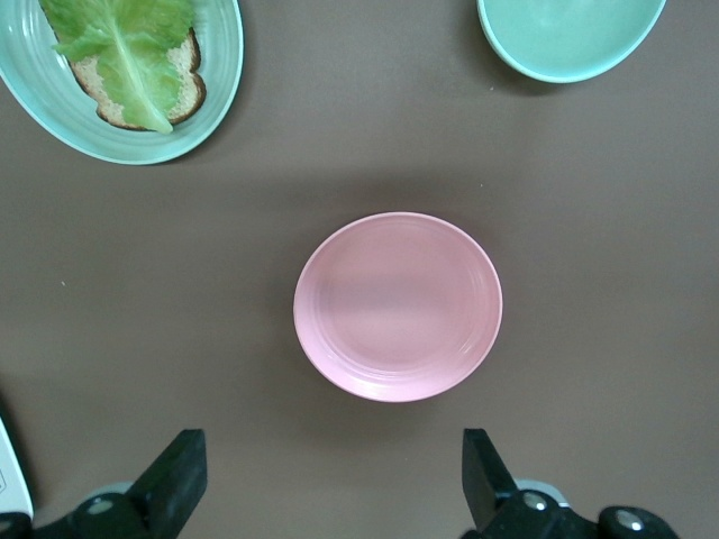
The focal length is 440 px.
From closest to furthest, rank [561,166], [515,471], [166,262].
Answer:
[561,166] → [166,262] → [515,471]

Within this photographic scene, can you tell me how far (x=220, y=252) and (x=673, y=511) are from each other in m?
0.609

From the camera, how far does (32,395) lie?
0.474 metres

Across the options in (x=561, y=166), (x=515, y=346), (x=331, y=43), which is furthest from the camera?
(x=515, y=346)

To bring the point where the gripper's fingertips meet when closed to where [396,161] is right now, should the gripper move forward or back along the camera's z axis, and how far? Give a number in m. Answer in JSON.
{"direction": "forward", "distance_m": 0.226}

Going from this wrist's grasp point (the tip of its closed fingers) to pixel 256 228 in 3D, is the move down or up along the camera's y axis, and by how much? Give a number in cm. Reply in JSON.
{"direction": "up", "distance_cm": 10.6}

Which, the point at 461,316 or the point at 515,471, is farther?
the point at 515,471

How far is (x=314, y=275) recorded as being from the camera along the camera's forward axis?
1.353 feet

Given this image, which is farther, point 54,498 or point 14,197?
point 54,498

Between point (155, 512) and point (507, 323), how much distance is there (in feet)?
1.272

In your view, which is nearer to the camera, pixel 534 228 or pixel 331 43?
pixel 331 43

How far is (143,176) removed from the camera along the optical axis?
1.296 feet

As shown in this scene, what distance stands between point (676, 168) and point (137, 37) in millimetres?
469

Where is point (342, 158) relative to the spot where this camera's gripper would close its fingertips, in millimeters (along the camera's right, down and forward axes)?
(-8, -166, 226)

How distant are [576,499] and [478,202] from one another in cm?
38.7

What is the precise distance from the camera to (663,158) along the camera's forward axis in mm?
388

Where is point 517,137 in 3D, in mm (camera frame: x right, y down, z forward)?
(136, -121, 383)

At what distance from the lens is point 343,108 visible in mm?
375

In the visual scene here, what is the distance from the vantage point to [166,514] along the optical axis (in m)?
0.120

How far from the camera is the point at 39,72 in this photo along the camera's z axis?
35.3 centimetres

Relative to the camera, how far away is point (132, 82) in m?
0.329

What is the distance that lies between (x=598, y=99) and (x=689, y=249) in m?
0.175

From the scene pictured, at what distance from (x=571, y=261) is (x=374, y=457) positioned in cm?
30.4

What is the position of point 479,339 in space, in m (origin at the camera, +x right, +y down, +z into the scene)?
(0.115, 0.065, 0.430)

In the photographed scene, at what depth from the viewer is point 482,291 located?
0.416 metres

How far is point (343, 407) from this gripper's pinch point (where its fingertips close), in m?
0.325

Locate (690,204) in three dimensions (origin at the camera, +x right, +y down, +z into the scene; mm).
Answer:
(305, -65, 402)
